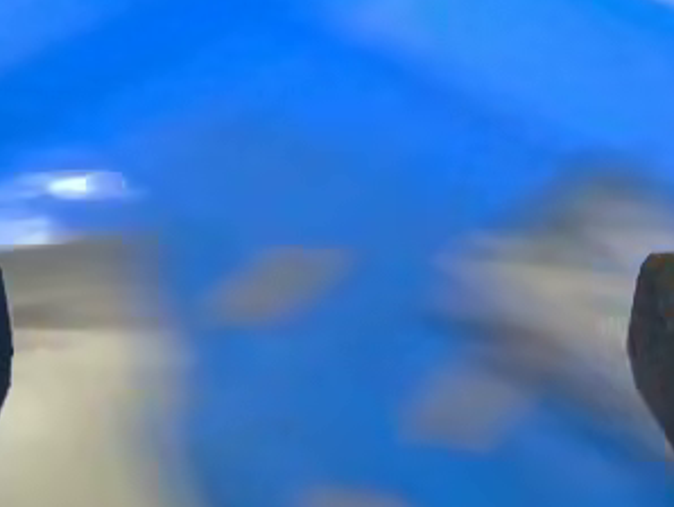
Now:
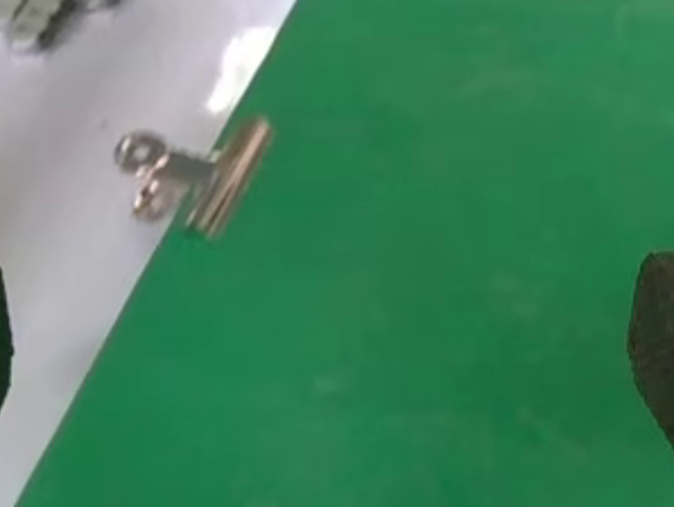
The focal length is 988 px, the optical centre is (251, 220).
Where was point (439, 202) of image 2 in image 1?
out of view
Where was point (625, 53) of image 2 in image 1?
out of view
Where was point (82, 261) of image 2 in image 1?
out of view
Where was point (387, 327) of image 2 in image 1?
out of view
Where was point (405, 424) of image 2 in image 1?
out of view
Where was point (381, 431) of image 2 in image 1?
out of view
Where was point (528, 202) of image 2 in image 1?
out of view
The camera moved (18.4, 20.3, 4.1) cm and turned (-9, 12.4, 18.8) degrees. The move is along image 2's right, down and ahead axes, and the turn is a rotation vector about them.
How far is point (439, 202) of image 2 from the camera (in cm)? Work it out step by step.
Match in image 1: out of view, so can't triangulate
Depth: about 42.2 cm
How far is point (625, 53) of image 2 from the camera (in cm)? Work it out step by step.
Match in image 1: out of view, so can't triangulate
Depth: about 47.3 cm
